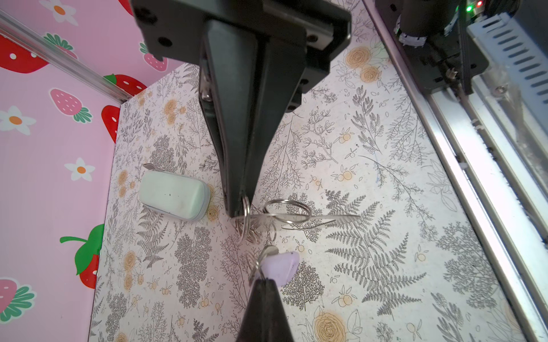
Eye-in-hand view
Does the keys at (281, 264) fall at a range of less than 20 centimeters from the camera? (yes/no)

yes

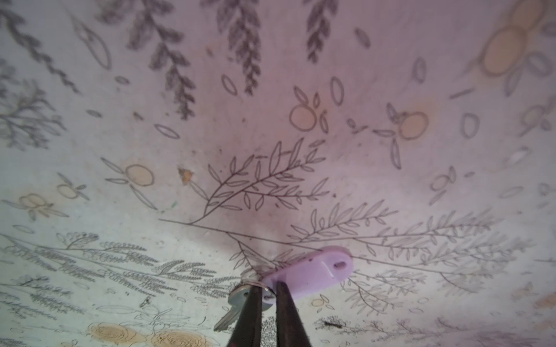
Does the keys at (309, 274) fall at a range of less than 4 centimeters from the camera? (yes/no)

no

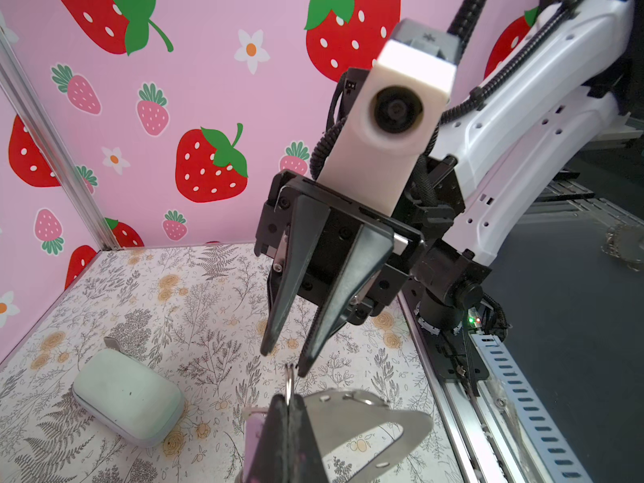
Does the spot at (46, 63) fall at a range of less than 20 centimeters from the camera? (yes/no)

no

